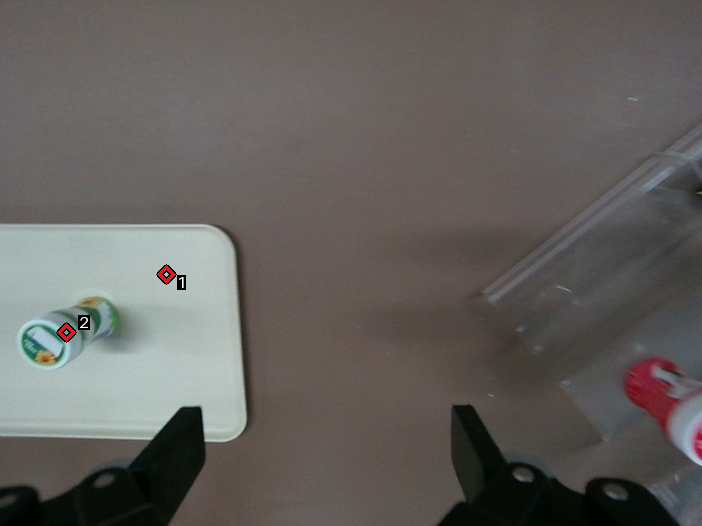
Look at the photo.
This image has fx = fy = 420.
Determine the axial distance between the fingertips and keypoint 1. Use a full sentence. Measured along the approach axis, the fingertips are short of keypoint 1 by 33 cm.
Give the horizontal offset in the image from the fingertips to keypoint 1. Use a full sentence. Measured left/right from the fingertips, keypoint 1 sits 21 cm to the left.
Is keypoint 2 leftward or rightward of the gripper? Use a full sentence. Relative to the gripper, keypoint 2 is on the left.
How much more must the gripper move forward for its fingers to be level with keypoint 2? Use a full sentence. Depth-wise, along the approach, keypoint 2 lies in front of the fingers by 25 cm.
